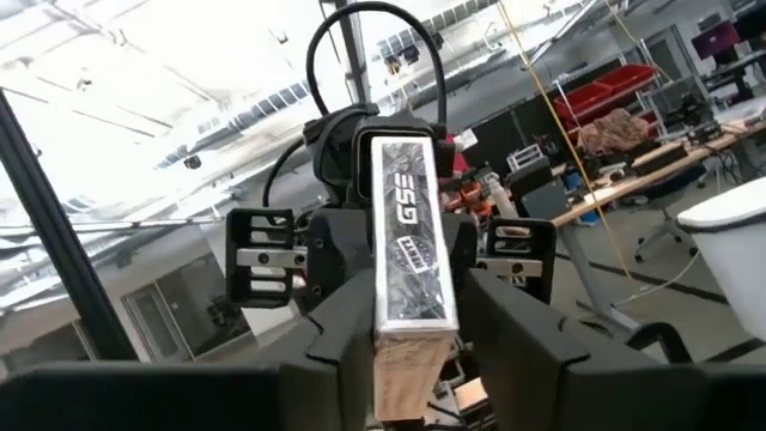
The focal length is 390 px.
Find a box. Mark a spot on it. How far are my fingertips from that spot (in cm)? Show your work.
Where the fingertips would meet: at (422, 283), depth ≈ 10.9 cm
Box: at (415, 311), depth ≈ 8.8 cm
Forward = object depth - fingertip depth = 8.8 - 10.9 = -2.1 cm
Right of the fingertips ≈ -0.3 cm
Down from the fingertips ≈ 0.3 cm
Straight-line distance = √(forward² + right² + down²) = √((-2.1)² + (-0.3)² + 0.3²) = 2.1 cm
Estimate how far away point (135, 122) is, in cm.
374.0
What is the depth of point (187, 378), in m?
0.034
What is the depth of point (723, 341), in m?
1.702
